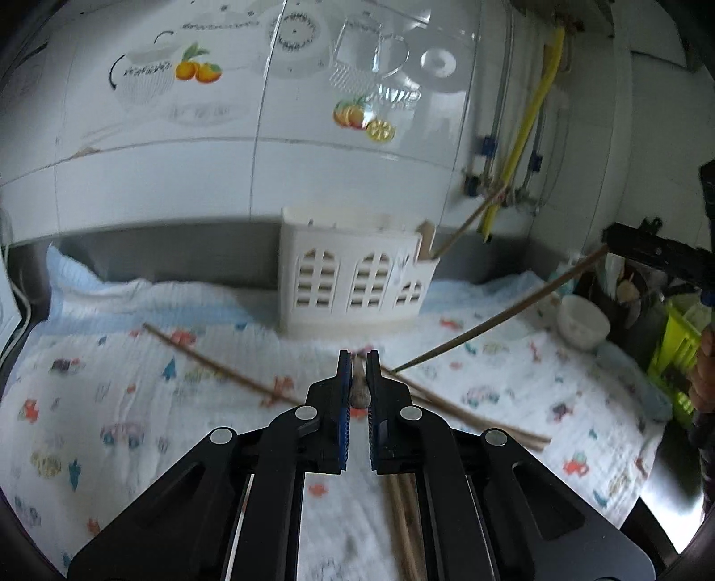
Give the depth of the spot at pixel (350, 115) relative to the camera. (in cm)
Roughly 33.0 centimetres.

Which one is closer up, the spot at pixel (576, 227) or the spot at pixel (235, 264)?
The spot at pixel (235, 264).

The spot at pixel (576, 227) is how far from the spot at pixel (191, 313) in cm?
Roughly 76.8 centimetres.

Guess how far the spot at pixel (267, 98) is from the lens. (in cm)
Roughly 27.6 centimetres.

